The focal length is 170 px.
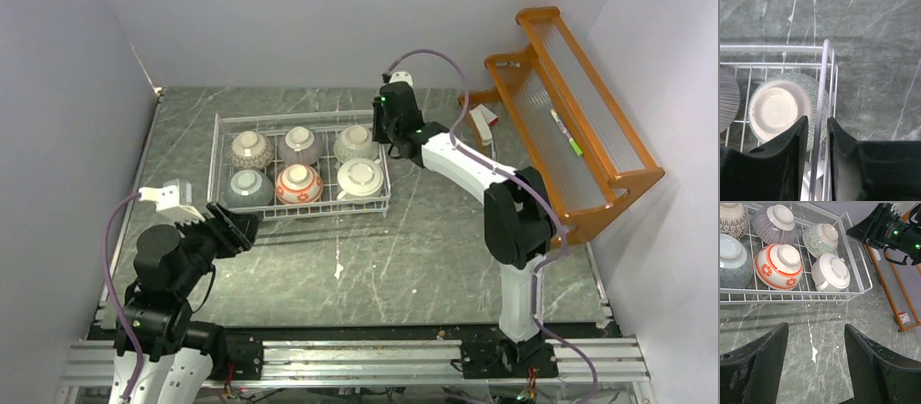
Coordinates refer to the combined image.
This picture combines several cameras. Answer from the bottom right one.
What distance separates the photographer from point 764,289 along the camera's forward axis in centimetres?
39.2

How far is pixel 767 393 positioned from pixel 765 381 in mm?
10

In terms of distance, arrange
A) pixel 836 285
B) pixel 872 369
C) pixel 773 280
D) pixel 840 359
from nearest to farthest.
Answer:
pixel 872 369 < pixel 773 280 < pixel 836 285 < pixel 840 359

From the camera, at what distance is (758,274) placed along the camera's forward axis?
1.129 feet

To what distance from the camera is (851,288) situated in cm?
60.2

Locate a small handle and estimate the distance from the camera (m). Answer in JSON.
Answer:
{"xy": [822, 286], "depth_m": 0.409}

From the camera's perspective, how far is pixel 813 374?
0.39 m

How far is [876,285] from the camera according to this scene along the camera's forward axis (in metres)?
0.72

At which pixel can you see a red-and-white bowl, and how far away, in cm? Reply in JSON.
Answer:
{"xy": [779, 265], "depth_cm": 33.3}

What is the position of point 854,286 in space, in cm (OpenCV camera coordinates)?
(12.5, -6.5, 61.9)

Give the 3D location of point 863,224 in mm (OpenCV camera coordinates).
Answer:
(110, -199, 420)

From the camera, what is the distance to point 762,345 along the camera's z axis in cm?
8.9

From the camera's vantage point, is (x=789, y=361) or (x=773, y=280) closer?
(x=773, y=280)

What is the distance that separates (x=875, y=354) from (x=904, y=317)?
72.2cm

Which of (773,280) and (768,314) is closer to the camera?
(773,280)

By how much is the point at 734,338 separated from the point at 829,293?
8.95 inches

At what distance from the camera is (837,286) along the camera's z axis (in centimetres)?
42.4

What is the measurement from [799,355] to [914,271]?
0.72 meters

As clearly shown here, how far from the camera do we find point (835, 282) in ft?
1.38
